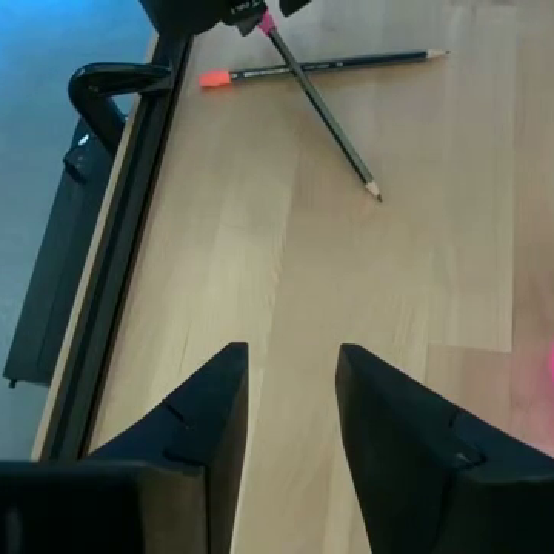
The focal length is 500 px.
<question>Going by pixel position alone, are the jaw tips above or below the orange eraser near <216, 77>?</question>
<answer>In the photo, the jaw tips are below the orange eraser near <216, 77>.</answer>
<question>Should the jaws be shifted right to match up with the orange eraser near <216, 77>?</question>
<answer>No.</answer>
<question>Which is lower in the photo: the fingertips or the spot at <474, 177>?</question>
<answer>In the photo, the fingertips appear lower than the spot at <474, 177>.</answer>
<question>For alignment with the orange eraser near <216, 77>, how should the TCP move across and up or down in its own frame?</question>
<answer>It's 3.6 cm to the left and 7.3 cm up.</answer>
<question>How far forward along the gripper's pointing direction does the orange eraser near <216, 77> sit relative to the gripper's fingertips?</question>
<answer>The orange eraser near <216, 77> is 31.0 cm ahead.</answer>
